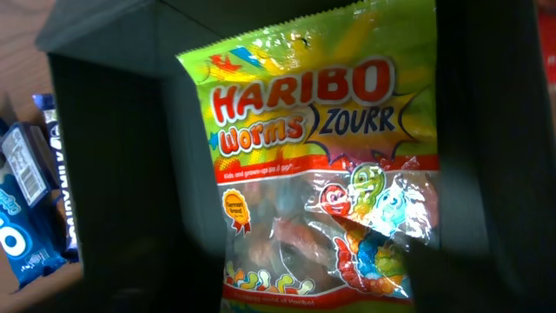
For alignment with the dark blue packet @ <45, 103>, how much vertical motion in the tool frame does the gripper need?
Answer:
1.3 centimetres up
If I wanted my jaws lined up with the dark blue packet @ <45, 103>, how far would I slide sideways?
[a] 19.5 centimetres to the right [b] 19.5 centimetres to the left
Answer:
b
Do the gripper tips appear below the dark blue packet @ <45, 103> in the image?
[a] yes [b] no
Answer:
a
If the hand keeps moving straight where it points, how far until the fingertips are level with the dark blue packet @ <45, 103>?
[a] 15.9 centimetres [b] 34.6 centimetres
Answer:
a
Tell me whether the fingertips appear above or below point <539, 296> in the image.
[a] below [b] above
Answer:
b
